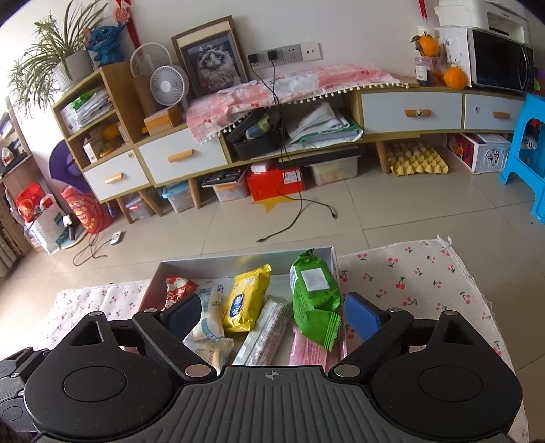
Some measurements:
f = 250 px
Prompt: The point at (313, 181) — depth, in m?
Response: 1.069 m

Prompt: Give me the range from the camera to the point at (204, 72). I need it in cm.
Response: 93.1 cm

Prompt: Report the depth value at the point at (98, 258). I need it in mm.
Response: 1085 mm

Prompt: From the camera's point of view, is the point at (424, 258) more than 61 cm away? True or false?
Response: false

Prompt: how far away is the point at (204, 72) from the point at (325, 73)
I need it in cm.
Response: 53.0 cm

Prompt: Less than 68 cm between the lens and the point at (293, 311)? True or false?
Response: true

